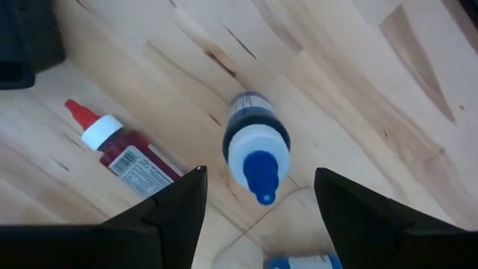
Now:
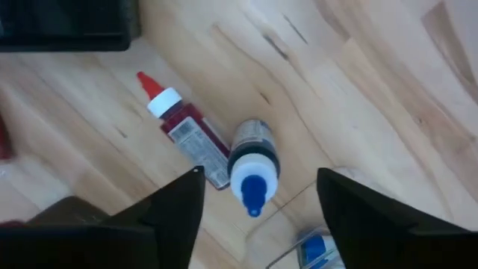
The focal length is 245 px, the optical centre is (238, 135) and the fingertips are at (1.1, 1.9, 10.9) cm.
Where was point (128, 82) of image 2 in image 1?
[61, 111]
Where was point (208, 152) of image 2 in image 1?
[156, 182]
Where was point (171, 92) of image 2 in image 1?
[109, 119]
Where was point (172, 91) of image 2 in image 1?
[110, 118]
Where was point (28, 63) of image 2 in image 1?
out of view
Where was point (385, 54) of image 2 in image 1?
[343, 67]
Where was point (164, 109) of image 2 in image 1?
[102, 139]
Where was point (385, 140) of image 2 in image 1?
[349, 156]
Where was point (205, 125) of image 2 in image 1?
[151, 153]
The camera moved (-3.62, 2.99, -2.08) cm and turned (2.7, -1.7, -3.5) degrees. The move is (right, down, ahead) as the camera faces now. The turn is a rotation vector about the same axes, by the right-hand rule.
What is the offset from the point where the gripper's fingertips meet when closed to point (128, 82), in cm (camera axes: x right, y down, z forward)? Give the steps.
In image 1: (61, 111)
Lens distortion: small
Corrected for the turn = (61, 111) rotated by (-2.7, 1.7, 3.5) degrees = (74, 113)
Parallax in x = 74 − 128 = -54 px
Pixels from centre = 74 − 238 = -164 px
Depth = (focal length × move right − pixels from centre × move ahead) / parallax = (245 × (-3.62) − (-164) × (-2.08)) / (-54) = (-886.9 − 341.12) / (-54) = -1228.02 / (-54) = 22.7 cm
Right of the camera = (x − centre x) × depth / focal length = (128 − 238) × 22.7 / 245 = -10.2 cm
Down from the camera = (y − centre y) × depth / focal length = (82 − 135) × 22.7 / 245 = -4.9 cm
From the fingertips = (right, down, depth) − fingertips = (-10.2, -4.9, 22.7) − (1.1, 1.9, 10.9) = (-11.3, -6.8, 11.8) cm
Would closing now pinch that exact spot? no
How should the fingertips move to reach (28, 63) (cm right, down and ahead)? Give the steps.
In image 1: out of view, so can't triangulate
Depth by eye ≈ 22.4 cm
Right of the camera ≈ -19.5 cm
Down from the camera ≈ -6.7 cm
From the fingertips = (right, down, depth) − fingertips = (-19.5, -6.7, 22.4) − (1.1, 1.9, 10.9) = (-20.6, -8.6, 11.5) cm
Would closing now pinch that exact spot? no
